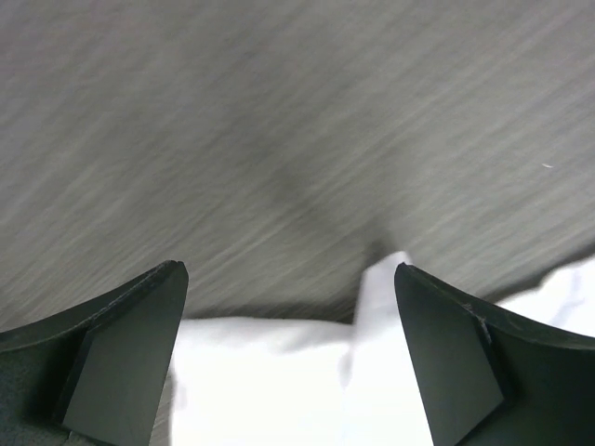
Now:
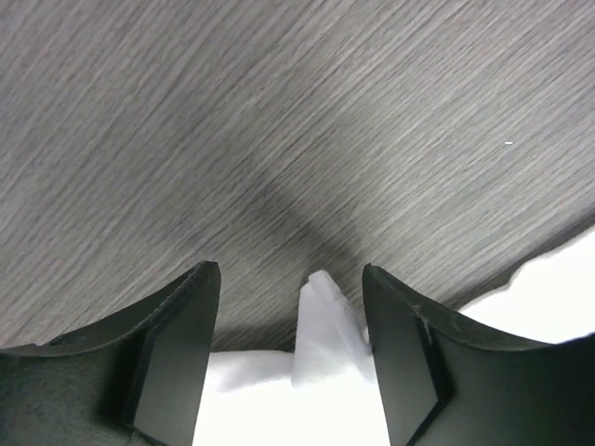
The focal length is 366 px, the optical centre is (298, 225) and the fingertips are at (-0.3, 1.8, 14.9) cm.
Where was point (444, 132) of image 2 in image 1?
[491, 152]
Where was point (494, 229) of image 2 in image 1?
[530, 238]
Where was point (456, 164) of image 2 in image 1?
[500, 179]
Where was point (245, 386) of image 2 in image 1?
[307, 348]
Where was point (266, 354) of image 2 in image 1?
[327, 324]
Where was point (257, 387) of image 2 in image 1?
[316, 352]
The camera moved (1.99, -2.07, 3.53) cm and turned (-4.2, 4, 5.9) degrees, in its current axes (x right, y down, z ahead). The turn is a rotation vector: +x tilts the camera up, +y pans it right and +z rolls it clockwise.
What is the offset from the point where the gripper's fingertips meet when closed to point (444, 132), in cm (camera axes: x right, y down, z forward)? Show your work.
Same point in image 1: (491, 152)
Lens distortion: small
With the camera's turn undone = (491, 152) rotated by (4.2, -4, -5.9) degrees = (453, 109)
Shift in y = 109 - 132 = -23 px
Pixels from centre = 109 - 225 = -116 px
Depth = (focal length × move down - pixels from centre × move ahead) / shift = (366 × (-2.07) - (-116) × 3.53) / (-23) = (-757.62 - (-409.48)) / (-23) = -348.14 / (-23) = 15.1 cm
Right of the camera = (x - centre x) × depth / focal length = (444 - 298) × 15.1 / 366 = 6.0 cm
Down from the camera = (y - centre y) × depth / focal length = (132 - 225) × 15.1 / 366 = -3.8 cm
From the fingertips = (right, down, depth) - fingertips = (6.0, -3.8, 15.1) - (-0.3, 1.8, 14.9) = (6.3, -5.6, 0.2) cm
Between the fingers? no
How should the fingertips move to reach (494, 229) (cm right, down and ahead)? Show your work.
Same point in image 1: (530, 238)
Lens distortion: small
With the camera's turn undone = (530, 238) rotated by (4.2, -4, -5.9) degrees = (495, 189)
Shift in y = 189 - 229 = -40 px
Pixels from centre = 189 - 225 = -36 px
Depth = (focal length × move down - pixels from centre × move ahead) / shift = (366 × (-2.07) - (-36) × 3.53) / (-40) = (-757.62 - (-127.08)) / (-40) = -630.54 / (-40) = 15.8 cm
Right of the camera = (x - centre x) × depth / focal length = (494 - 298) × 15.8 / 366 = 8.5 cm
Down from the camera = (y - centre y) × depth / focal length = (229 - 225) × 15.8 / 366 = 0.2 cm
From the fingertips = (right, down, depth) - fingertips = (8.5, 0.2, 15.8) - (-0.3, 1.8, 14.9) = (8.8, -1.6, 0.9) cm
Between the fingers? no
